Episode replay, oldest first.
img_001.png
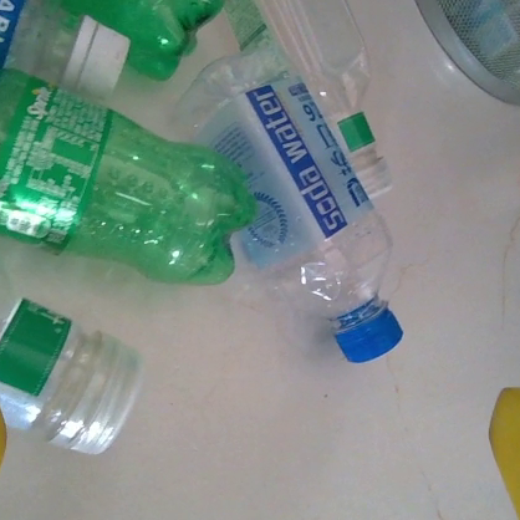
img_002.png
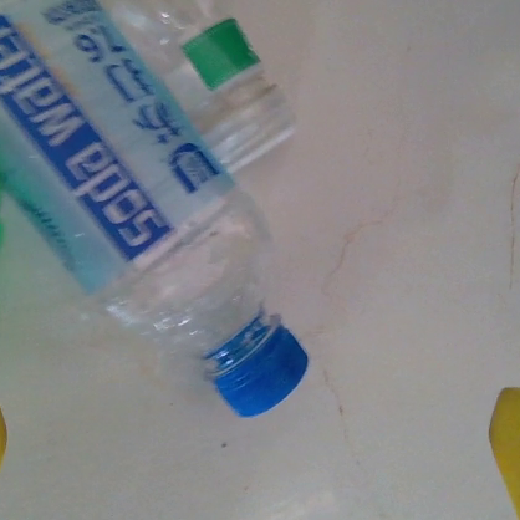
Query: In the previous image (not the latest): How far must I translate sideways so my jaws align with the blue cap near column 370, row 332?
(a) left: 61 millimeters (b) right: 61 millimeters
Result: (b)
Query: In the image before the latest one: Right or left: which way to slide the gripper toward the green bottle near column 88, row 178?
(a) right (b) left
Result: (b)
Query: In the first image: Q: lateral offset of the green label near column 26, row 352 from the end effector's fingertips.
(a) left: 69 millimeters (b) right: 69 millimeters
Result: (a)
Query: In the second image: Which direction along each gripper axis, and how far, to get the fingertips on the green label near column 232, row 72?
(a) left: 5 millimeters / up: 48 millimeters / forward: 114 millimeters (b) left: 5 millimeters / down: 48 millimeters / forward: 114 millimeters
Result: (a)
